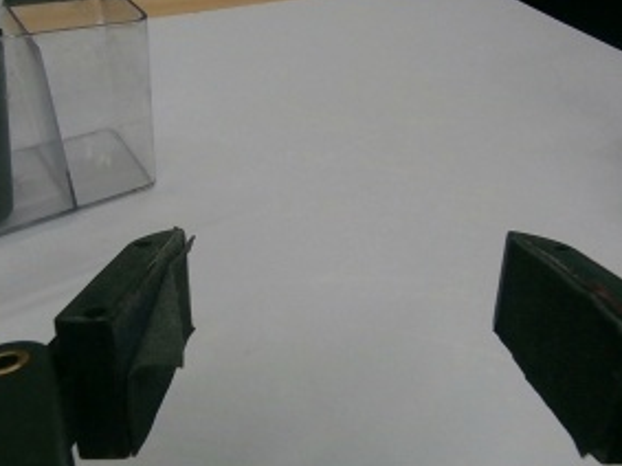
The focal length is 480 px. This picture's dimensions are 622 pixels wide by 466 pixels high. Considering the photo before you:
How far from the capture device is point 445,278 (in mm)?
236

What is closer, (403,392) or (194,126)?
(403,392)

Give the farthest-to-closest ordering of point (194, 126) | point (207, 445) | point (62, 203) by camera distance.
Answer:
1. point (194, 126)
2. point (62, 203)
3. point (207, 445)

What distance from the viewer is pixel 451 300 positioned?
0.743 ft

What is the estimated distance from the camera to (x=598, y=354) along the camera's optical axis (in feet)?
0.24

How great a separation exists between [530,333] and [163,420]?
0.12 m

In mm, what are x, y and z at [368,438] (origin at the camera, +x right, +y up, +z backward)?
(20, -74, -171)

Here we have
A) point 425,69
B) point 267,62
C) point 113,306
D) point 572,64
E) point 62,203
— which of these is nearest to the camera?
point 113,306

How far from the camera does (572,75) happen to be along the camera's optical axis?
0.45 metres

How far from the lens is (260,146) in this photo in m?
0.28

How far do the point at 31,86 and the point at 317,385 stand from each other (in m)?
0.15

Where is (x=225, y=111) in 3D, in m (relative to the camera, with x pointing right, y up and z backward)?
(-0.055, 0.078, -0.305)

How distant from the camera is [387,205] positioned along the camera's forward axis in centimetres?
26.7

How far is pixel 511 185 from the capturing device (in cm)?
30.5

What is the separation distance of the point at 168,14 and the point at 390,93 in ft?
0.73

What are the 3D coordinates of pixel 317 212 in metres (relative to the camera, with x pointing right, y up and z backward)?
(0.003, 0.011, -0.252)

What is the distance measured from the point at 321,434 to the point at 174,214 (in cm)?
12.5

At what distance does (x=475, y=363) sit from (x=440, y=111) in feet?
0.71

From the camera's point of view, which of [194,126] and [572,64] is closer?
[194,126]

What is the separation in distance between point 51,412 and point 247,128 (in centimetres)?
25.6

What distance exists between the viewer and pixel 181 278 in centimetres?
9.2

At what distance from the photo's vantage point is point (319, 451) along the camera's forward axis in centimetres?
16.4

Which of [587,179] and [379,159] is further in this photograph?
[587,179]
